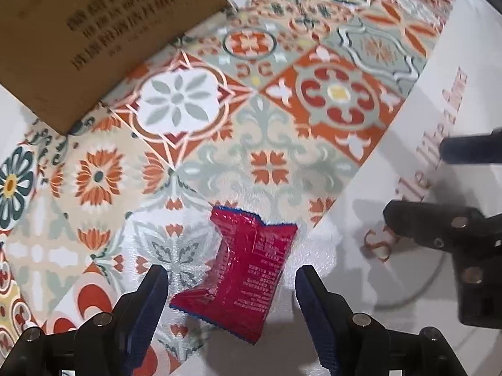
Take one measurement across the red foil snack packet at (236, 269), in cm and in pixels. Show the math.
Physical size ≈ 6.9 cm
Endpoints: (212, 324), (260, 218)
Size in the image = √((260 − 212)² + (324 − 218)²) = 116 px
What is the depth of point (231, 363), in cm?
14.4
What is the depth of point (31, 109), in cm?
15.6
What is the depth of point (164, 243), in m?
0.17
